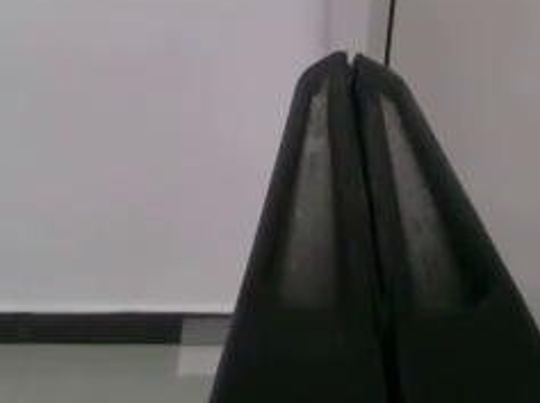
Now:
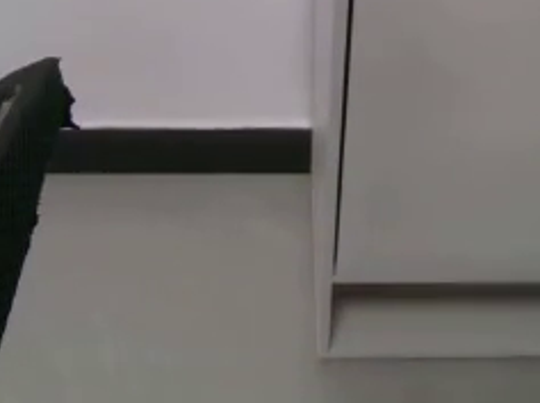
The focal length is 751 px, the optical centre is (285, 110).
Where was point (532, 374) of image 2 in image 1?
out of view
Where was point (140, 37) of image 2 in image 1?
[162, 245]
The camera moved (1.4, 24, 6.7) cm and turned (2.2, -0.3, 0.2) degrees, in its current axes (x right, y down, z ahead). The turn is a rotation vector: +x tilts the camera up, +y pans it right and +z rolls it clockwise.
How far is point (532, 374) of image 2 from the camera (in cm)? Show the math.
Same point in image 1: out of view, so can't triangulate
Depth by eye ≈ 67.0 cm
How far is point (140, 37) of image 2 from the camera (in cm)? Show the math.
Same point in image 1: (162, 245)
Lens distortion: small
Corrected for the turn = (162, 245) rotated by (-2.2, 0.3, -0.2) degrees = (166, 275)
Disparity in y = 275 - 37 = 238 px
Pixels from centre = 275 - 110 = 165 px
Depth = (focal length × move down - pixels from centre × move ahead) / disparity = (751 × 24 - 165 × 6.7) / 238 = (18024 - 1105.5) / 238 = 16918.5 / 238 = 71.1 cm
